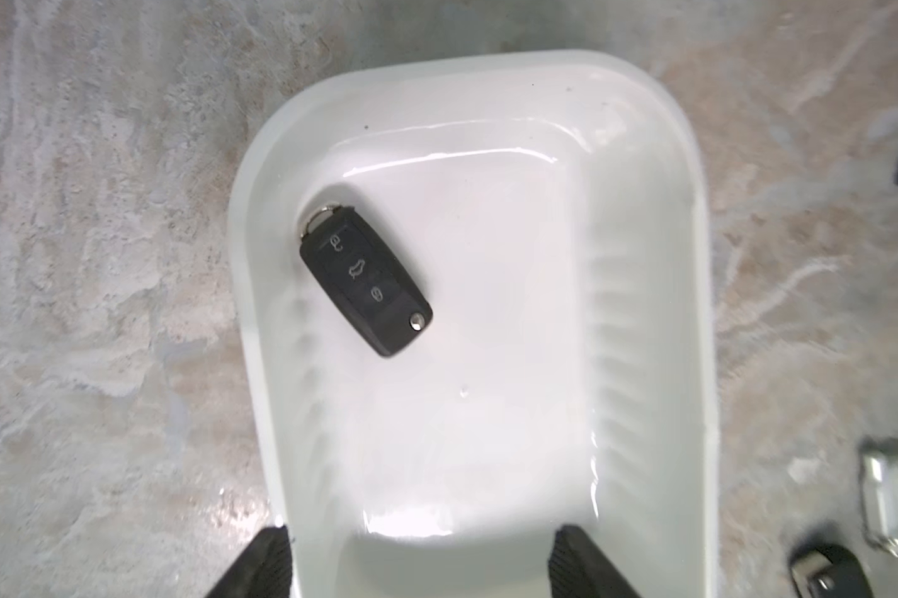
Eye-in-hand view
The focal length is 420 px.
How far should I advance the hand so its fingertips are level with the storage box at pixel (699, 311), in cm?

About 8cm along the axis.

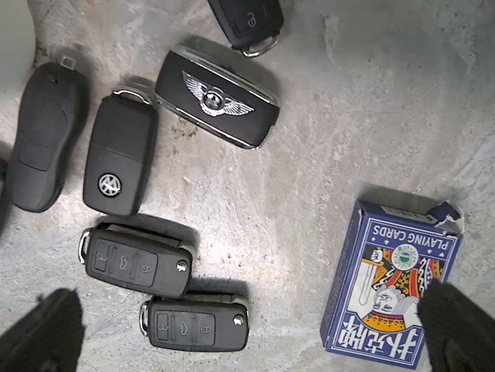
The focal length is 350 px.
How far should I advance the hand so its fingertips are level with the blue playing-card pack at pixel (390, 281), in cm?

About 9cm along the axis.

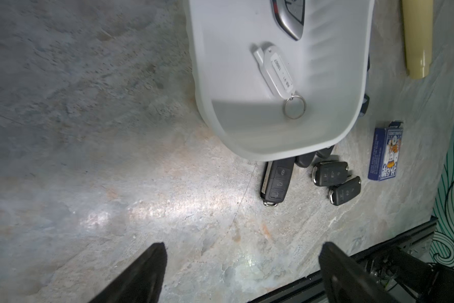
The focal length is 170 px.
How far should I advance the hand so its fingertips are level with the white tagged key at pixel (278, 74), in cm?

About 13cm along the axis.

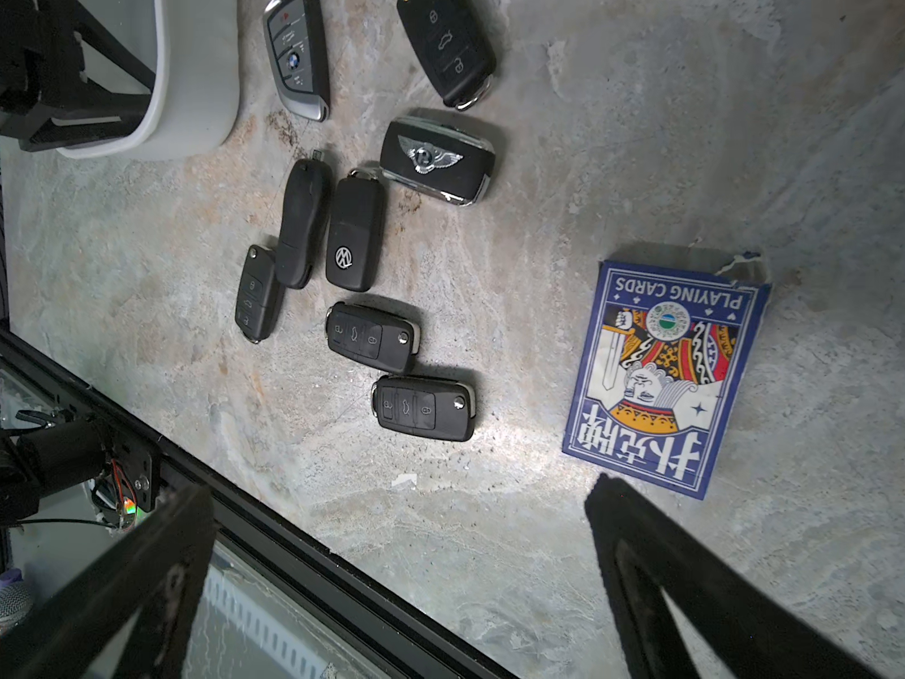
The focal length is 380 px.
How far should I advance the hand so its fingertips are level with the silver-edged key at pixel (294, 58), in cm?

About 23cm along the axis.

